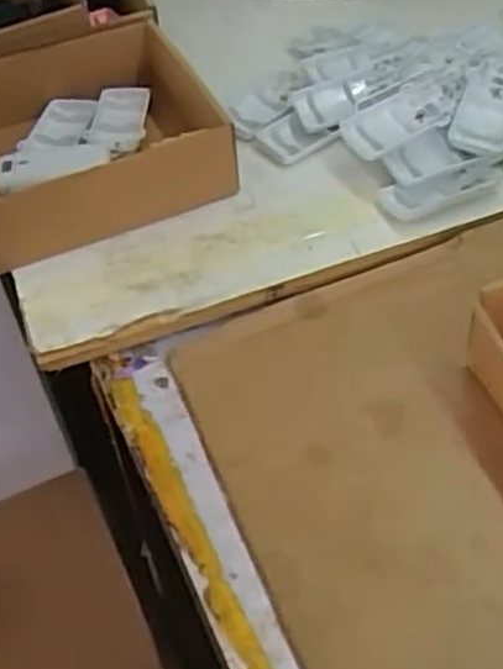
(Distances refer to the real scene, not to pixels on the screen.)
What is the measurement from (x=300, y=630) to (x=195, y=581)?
0.210ft

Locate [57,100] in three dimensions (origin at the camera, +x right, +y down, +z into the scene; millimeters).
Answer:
(-168, -202, 707)

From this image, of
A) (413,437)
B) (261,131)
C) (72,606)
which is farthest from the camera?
(72,606)

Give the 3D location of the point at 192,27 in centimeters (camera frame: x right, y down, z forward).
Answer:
(-6.1, -31.2, 82.4)

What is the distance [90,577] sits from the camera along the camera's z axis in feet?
2.888

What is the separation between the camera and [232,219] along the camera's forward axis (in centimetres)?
63.3

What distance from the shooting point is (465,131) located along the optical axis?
0.632 m

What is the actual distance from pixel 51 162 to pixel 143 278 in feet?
0.440

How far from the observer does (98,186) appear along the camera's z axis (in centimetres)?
58.7

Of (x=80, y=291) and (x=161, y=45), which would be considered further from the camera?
(x=161, y=45)

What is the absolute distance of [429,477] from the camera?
510mm

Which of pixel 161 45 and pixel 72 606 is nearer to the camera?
pixel 161 45

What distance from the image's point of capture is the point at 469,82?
26.17 inches

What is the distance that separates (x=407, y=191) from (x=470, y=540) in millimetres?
270

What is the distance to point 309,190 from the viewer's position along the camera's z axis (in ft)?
2.158

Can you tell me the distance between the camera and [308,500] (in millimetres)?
511

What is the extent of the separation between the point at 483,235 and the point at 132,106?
320mm

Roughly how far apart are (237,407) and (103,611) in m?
0.404

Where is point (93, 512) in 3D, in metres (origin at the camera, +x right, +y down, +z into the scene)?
(-0.169, 0.188, 0.919)

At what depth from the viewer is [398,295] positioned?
1.944 feet

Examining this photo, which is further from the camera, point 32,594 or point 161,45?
point 32,594

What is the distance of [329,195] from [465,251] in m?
0.114

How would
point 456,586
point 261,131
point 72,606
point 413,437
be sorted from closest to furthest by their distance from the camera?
1. point 456,586
2. point 413,437
3. point 261,131
4. point 72,606
